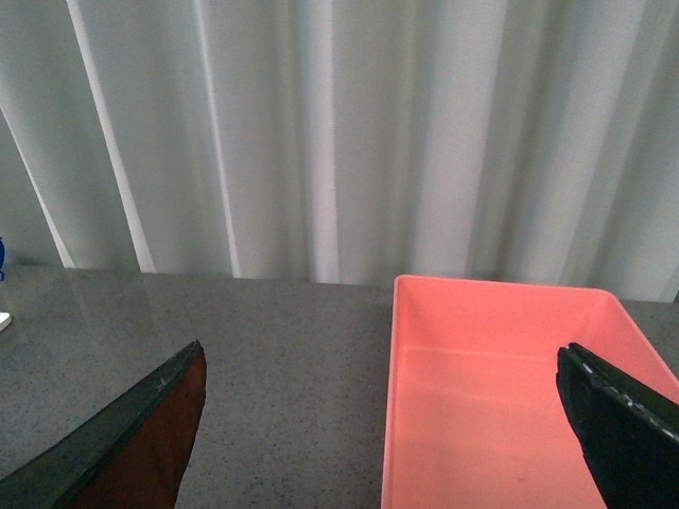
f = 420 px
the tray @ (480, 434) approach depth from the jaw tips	202 mm.
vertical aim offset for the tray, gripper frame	Down 293 mm.
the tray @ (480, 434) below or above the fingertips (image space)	Below.
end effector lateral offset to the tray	Right 132 mm.
